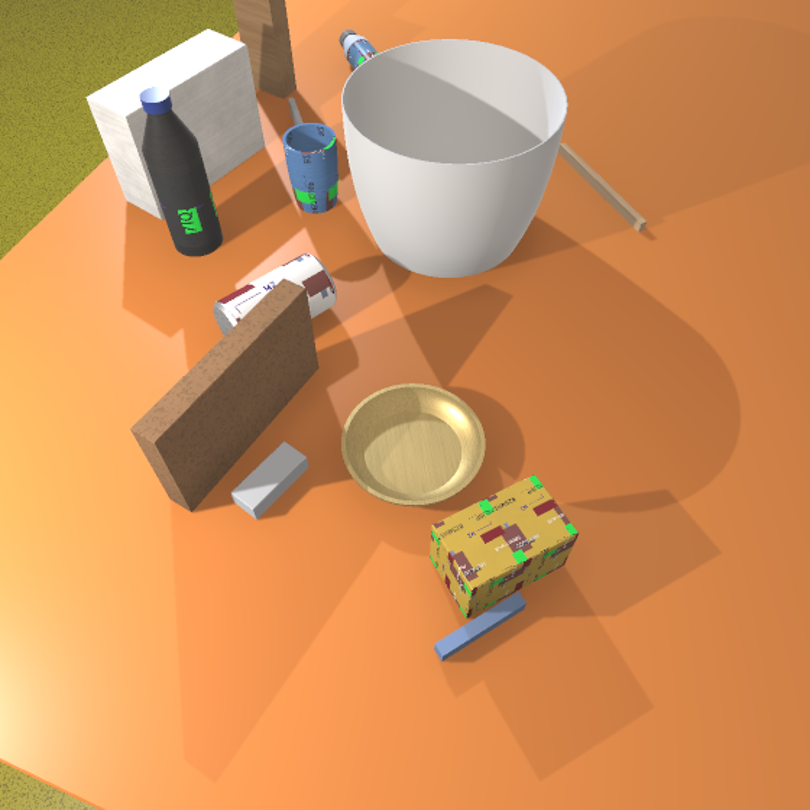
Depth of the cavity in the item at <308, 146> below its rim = 8.4 cm
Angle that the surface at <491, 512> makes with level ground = 0°
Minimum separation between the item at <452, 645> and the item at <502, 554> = 0.5 cm
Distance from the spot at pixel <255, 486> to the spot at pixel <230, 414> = 7.1 cm
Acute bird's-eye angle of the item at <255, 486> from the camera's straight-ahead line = 38°
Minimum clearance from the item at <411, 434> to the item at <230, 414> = 7.3 cm
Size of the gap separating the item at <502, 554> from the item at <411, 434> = 3.4 cm
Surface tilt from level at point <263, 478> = 0°
